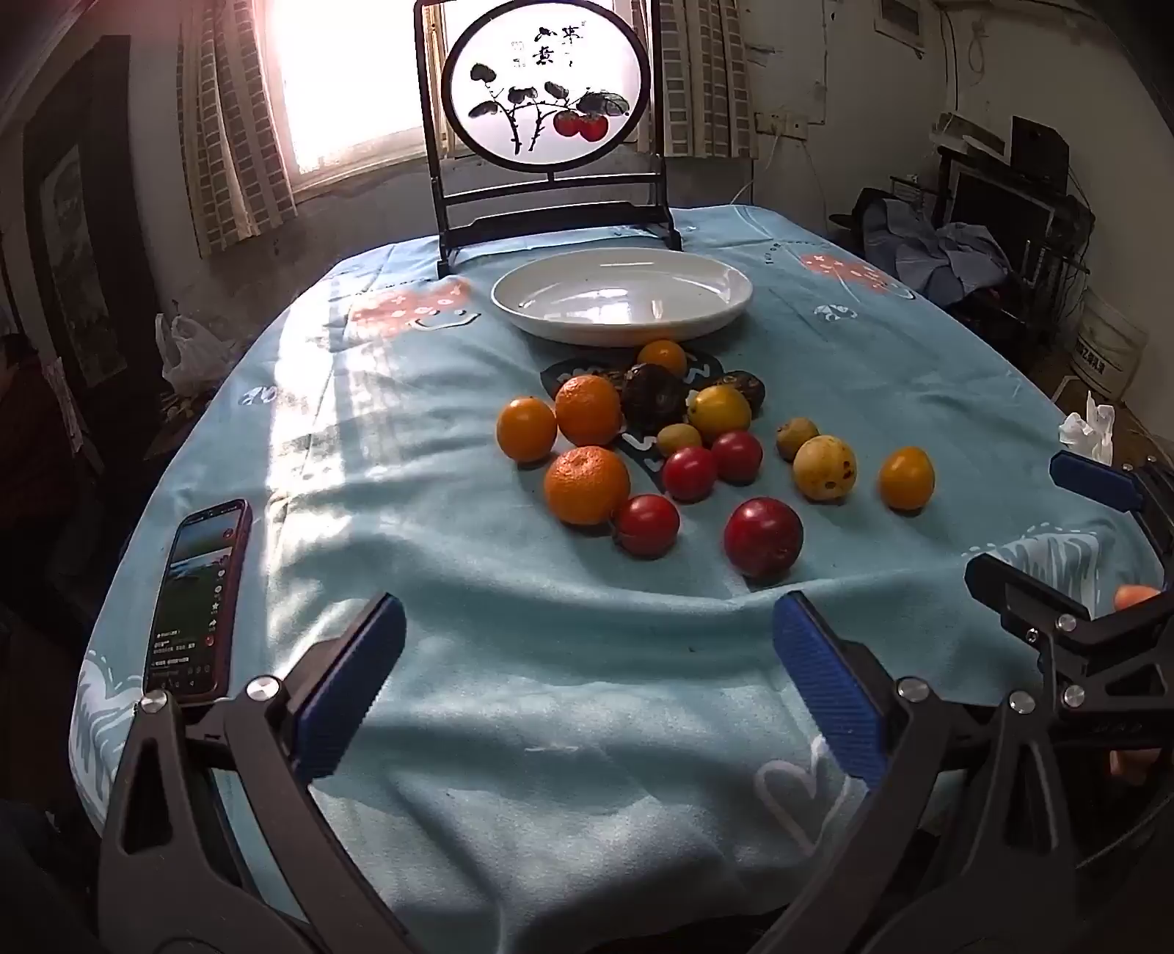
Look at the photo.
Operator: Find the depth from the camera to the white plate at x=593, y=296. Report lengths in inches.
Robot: about 18.2in
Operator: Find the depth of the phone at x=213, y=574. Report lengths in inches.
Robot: about 8.3in
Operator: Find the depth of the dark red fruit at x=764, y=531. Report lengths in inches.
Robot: about 7.6in
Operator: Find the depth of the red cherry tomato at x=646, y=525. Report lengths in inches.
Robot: about 8.5in
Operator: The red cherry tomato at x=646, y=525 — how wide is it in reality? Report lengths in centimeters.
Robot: about 3.3cm
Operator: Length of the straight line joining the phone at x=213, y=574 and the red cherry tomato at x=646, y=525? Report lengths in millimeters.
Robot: about 274mm
